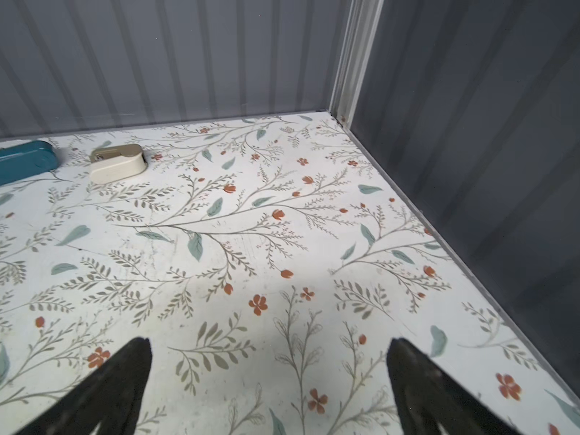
### depth from camera for point x=305, y=265
Round it.
25 centimeters from the camera.

### Depth reading at point x=105, y=333? Round it.
Point x=105, y=333 sits about 19 centimeters away.

### Next, the distance between point x=208, y=406 and point x=38, y=182. Round it.
About 33 centimeters apart.

### What's the depth of point x=280, y=86 in this frame? Round it.
Its depth is about 46 centimeters.

### Give the depth of point x=256, y=335 relative to the camera. Round it.
About 20 centimeters.

### So how far away from us is point x=400, y=228 in this picture? Round it.
30 centimeters or so.

### i need the depth for point x=208, y=406
Round it.
Approximately 17 centimeters.

### Quick one: depth of point x=38, y=182? Round it.
The depth is 29 centimeters.

